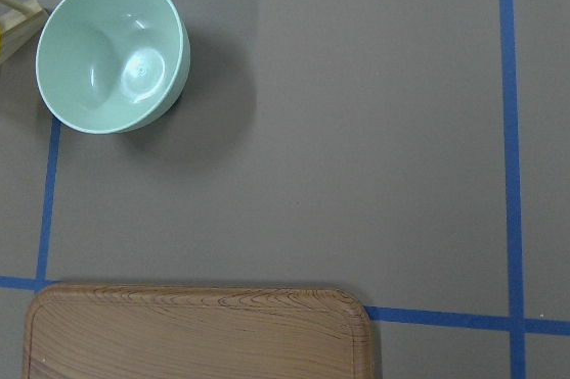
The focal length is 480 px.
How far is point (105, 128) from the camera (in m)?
0.395
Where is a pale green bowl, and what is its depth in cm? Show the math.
Position in the image: (114, 47)
Edges: (40, 91), (180, 21)
Size in the image = sqrt((180 - 40)**2 + (91 - 21)**2) = 157 px
Actual size ~ 13.0 cm
Distance = focal length * actual size / size in the image = 480 * 13.0 / 157 = 39.7 cm
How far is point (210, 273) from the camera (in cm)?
39.6
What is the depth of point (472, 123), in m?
0.367
